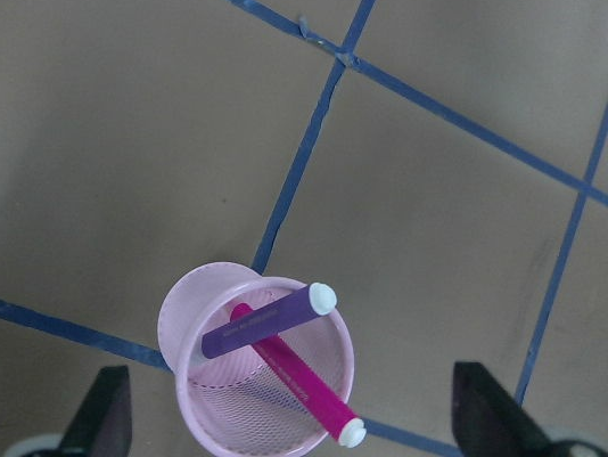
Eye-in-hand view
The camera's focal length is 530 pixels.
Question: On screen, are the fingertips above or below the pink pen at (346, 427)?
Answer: In the image, the fingertips are above the pink pen at (346, 427).

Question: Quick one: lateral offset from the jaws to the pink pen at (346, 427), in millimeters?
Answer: Probably 33 mm to the right.

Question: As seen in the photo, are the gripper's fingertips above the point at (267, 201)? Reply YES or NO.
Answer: NO.

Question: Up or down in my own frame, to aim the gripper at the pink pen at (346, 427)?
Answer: You'd move down.

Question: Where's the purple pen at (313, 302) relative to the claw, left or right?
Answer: Hmm, right.

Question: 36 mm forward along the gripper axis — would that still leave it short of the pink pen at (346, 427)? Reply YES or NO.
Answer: YES

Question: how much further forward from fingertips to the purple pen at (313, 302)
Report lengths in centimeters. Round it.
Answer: I'd say 8 cm.

